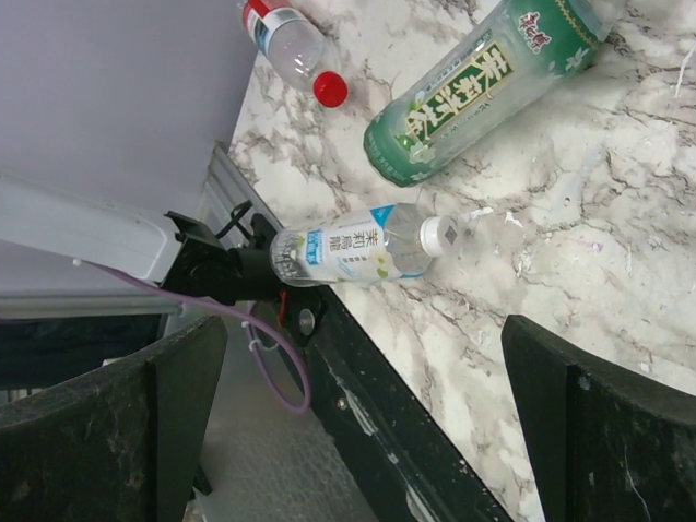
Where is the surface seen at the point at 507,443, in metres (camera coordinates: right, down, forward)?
(0.117, 0.134, 0.335)

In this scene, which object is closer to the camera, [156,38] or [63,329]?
[156,38]

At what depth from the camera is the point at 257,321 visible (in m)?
0.583

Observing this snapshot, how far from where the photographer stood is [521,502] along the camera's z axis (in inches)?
12.76

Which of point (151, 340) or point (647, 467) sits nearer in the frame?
point (647, 467)

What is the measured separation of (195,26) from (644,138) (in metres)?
0.594

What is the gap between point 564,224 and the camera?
306 mm

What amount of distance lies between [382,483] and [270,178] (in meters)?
0.392

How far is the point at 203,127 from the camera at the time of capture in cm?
74.2

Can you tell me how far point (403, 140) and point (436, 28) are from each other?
130 millimetres

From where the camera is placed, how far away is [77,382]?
97 millimetres

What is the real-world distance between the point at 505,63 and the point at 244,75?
1.749ft

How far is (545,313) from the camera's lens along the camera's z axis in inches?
12.42

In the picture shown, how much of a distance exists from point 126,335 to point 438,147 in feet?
2.623

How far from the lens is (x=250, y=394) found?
0.653 m

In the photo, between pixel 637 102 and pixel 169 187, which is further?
pixel 169 187

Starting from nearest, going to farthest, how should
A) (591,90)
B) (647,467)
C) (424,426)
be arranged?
(647,467), (591,90), (424,426)

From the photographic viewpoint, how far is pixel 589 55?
0.268m

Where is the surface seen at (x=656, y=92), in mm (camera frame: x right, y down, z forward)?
(181, -99, 263)

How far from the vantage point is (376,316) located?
45.4 centimetres

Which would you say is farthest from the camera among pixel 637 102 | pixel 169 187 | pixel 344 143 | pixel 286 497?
pixel 169 187

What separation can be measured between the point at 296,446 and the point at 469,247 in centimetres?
33.4

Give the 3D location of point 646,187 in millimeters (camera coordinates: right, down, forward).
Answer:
(176, -44, 266)
